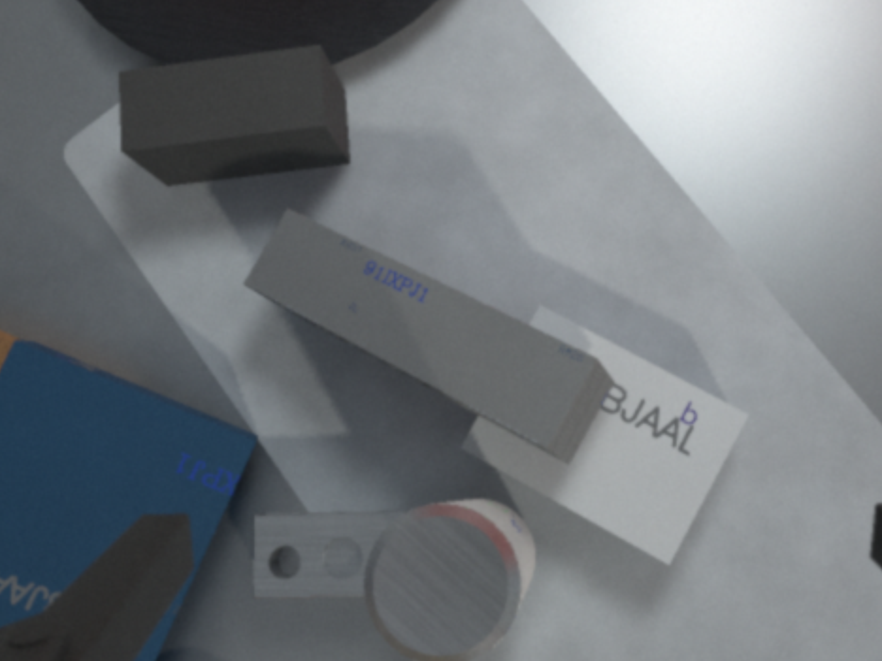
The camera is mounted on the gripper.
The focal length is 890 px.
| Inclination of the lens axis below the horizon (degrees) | 77 |
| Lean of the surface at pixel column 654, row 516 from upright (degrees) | 90 |
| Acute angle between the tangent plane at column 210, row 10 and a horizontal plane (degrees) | 14 |
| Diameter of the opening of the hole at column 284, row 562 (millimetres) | 15 |
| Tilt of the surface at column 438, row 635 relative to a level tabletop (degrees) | 0 |
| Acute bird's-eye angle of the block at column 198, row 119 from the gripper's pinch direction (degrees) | 4 |
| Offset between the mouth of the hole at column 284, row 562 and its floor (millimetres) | 15 |
